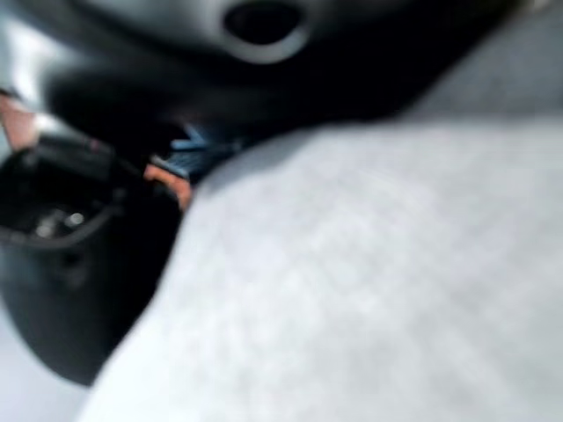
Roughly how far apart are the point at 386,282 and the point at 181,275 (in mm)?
49

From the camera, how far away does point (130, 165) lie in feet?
0.20

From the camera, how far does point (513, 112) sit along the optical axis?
0.182ft

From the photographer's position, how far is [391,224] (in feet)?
0.15

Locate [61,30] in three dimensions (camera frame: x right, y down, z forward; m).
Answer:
(-0.035, -0.030, 0.041)

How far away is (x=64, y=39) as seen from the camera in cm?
4.2

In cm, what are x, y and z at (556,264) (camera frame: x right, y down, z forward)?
(3.3, 0.5, 3.1)

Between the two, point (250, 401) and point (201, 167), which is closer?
point (250, 401)

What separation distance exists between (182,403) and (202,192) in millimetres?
48

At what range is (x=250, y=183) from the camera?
7.0cm

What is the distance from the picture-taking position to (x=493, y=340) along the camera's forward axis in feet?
0.10

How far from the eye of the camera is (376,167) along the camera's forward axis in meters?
0.06

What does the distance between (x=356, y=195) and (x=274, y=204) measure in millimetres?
20

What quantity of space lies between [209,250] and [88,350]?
43 millimetres

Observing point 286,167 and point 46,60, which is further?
point 286,167

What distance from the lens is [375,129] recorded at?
6.4 cm

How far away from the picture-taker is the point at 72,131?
6.0 cm

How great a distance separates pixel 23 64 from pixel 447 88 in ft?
0.28

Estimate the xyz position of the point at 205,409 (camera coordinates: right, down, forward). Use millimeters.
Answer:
(-14, 35, 49)

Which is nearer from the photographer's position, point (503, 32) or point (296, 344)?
point (296, 344)
